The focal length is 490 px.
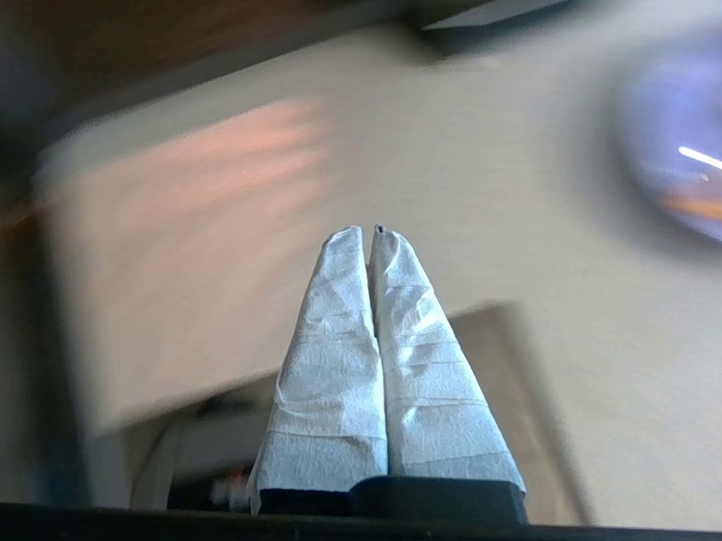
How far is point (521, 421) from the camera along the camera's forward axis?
381mm

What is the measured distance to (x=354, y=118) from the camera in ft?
1.393

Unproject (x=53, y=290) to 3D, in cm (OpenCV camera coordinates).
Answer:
(-27.2, 1.8, 40.6)

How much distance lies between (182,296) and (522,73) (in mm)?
346

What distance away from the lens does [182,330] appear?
1.301 ft

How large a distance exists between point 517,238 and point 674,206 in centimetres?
12.0

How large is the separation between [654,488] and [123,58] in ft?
1.756

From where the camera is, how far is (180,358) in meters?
0.392

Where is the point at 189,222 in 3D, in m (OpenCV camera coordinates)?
(-0.151, -0.042, 0.413)

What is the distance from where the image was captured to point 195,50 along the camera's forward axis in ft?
1.283

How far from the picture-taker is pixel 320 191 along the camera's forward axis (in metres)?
0.415

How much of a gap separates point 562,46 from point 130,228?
15.94 inches

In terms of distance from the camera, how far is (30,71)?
1.281 ft

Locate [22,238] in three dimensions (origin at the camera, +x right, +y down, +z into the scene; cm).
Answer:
(-30.8, -2.9, 41.5)

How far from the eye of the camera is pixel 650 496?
1.219 feet

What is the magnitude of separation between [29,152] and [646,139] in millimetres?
537

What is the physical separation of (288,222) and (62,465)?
0.911 ft

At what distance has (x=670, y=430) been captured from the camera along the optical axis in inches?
14.97
